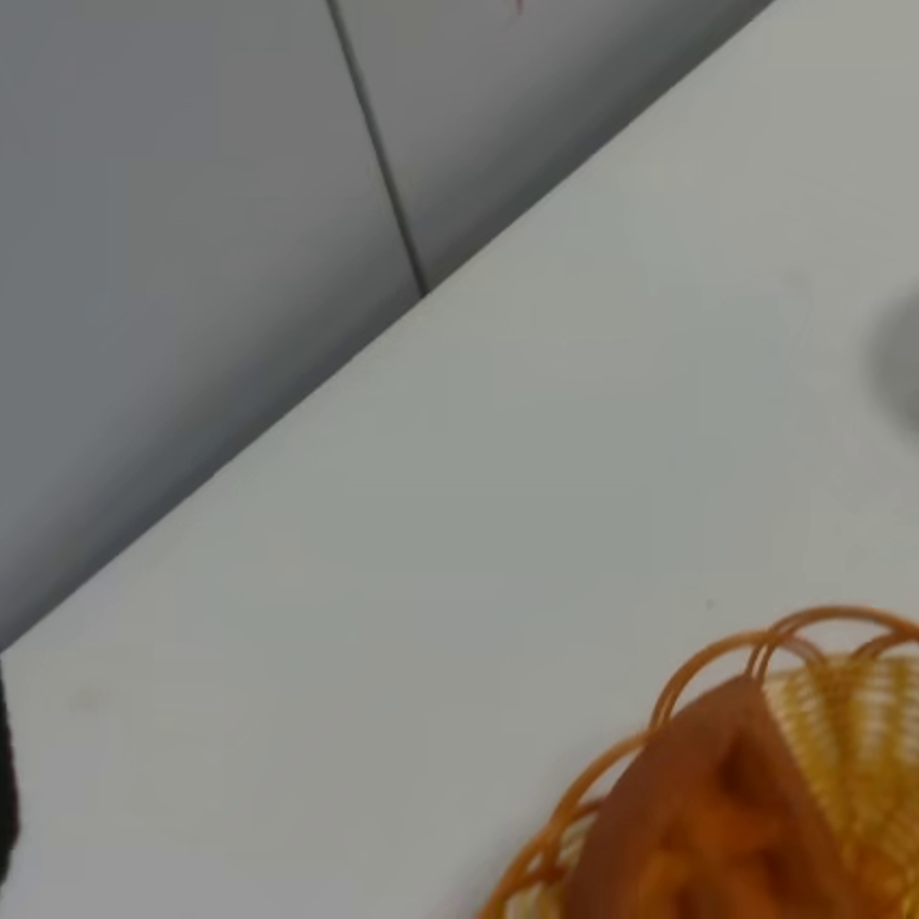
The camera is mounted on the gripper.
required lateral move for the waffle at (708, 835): right
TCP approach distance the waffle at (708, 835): 137 mm
